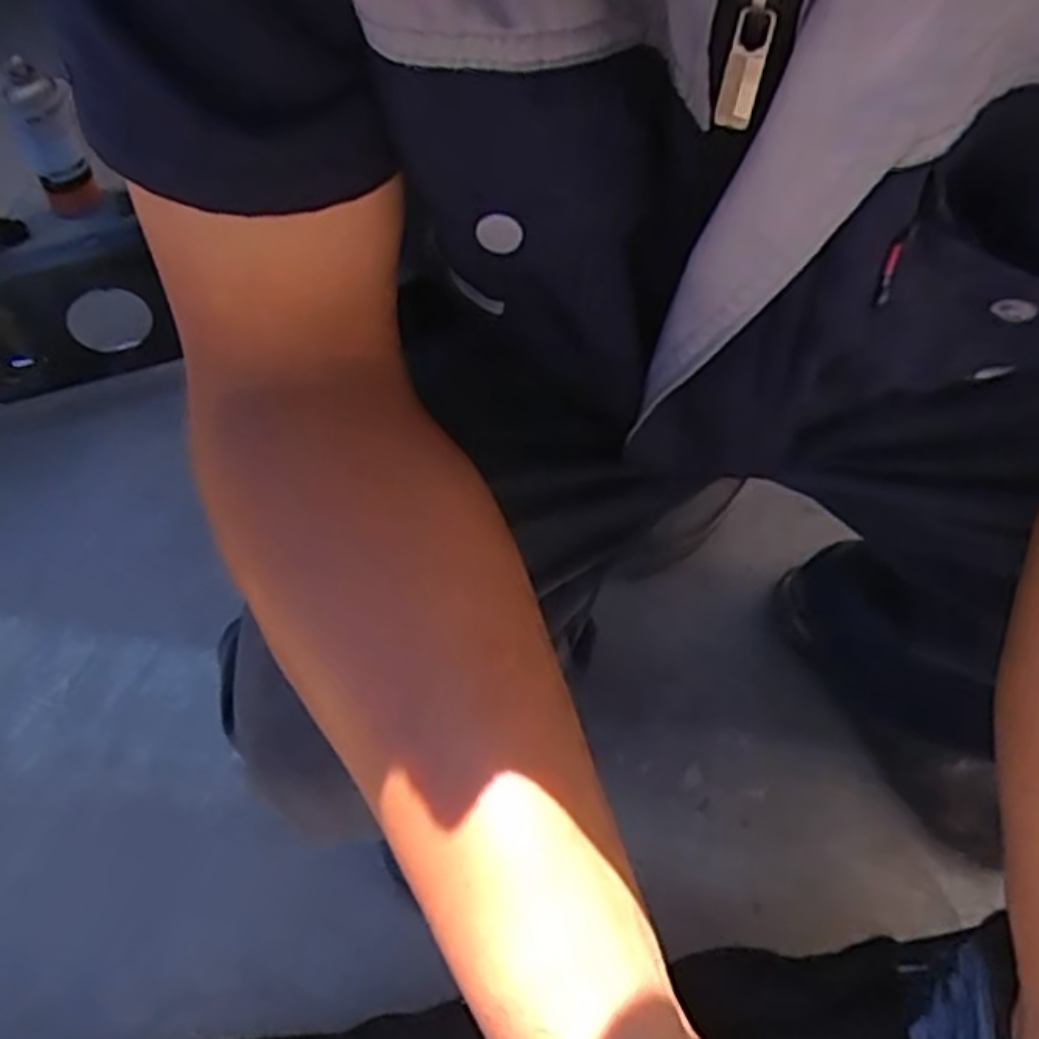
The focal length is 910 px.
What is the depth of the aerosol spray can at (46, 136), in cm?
107.7
